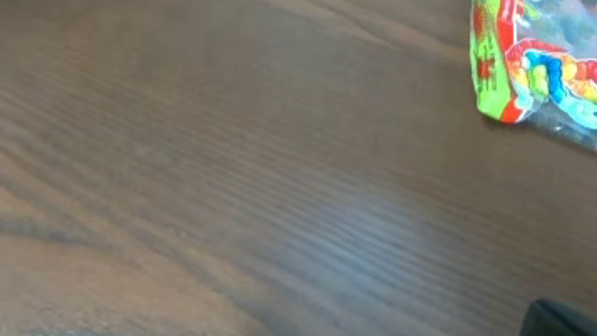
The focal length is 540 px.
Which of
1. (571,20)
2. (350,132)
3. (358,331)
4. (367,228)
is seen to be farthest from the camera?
(571,20)

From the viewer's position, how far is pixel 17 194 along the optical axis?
23.0 centimetres

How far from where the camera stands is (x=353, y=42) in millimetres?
312

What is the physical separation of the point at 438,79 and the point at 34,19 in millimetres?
230

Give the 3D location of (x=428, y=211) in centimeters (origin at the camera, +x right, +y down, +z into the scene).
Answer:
(5.8, 1.9, 25.1)

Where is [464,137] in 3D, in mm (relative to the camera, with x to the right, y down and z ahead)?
(82, -15, 279)

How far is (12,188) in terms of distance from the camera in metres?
0.23

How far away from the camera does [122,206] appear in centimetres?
23.4

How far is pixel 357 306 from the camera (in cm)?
22.1

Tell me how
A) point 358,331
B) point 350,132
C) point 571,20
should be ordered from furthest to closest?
point 571,20
point 350,132
point 358,331

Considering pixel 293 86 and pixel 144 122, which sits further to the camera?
pixel 293 86

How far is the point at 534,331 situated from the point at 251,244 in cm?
14.7

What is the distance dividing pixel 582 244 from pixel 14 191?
0.827 feet

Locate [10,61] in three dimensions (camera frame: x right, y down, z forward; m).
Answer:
(-0.154, -0.057, 0.275)

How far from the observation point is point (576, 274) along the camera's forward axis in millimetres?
242

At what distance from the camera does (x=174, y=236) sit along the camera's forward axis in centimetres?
22.8

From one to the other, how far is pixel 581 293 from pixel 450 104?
10.8 centimetres

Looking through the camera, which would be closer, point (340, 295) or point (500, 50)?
point (340, 295)

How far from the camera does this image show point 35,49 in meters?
0.28

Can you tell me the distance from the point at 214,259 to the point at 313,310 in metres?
0.04

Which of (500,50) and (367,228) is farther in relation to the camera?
(500,50)

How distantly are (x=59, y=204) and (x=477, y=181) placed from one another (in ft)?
0.63

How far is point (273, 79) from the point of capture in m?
0.29
